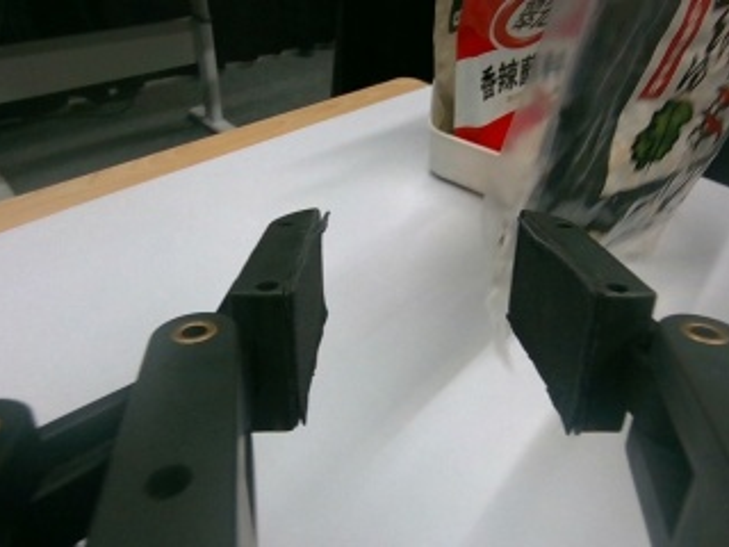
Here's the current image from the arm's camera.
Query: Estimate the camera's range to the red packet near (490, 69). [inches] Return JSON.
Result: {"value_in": 16.0}
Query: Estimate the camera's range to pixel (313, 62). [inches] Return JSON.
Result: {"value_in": 102.8}
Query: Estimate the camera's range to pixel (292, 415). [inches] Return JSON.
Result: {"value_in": 3.5}
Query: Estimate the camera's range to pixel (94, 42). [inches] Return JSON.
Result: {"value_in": 62.2}
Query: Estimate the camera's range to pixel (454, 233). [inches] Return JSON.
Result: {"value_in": 16.4}
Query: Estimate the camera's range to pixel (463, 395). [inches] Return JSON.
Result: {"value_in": 11.4}
